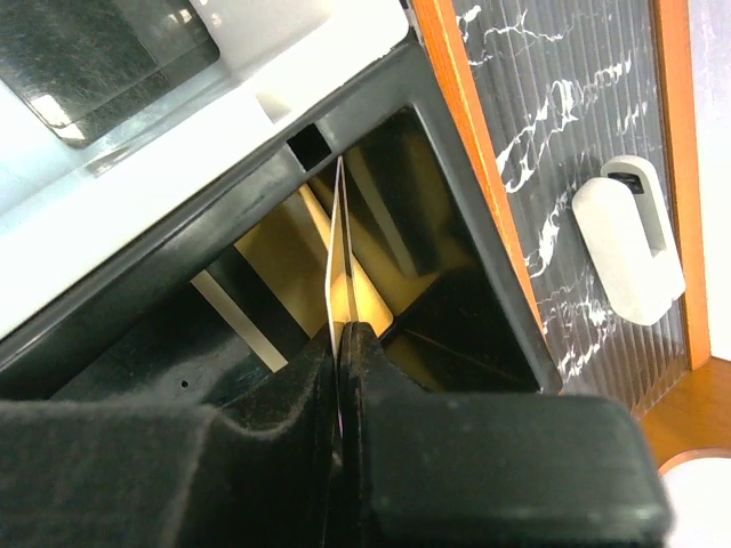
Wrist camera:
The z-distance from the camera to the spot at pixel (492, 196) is 19 centimeters.
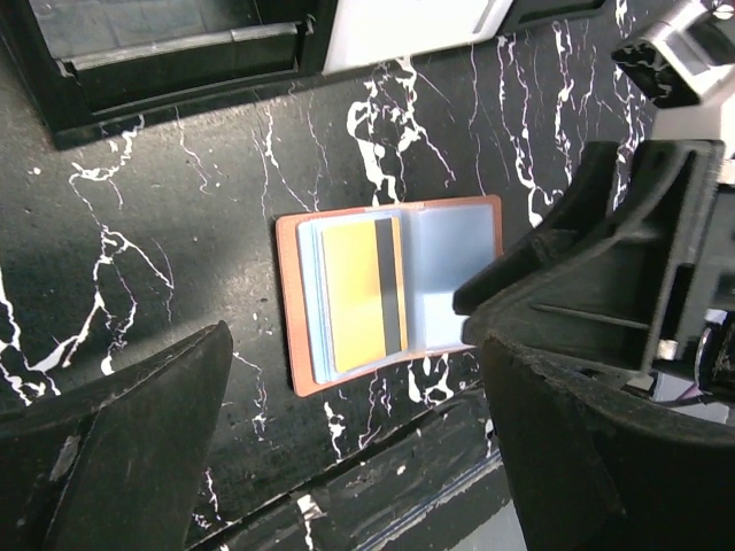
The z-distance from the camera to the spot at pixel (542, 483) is 10 centimeters.
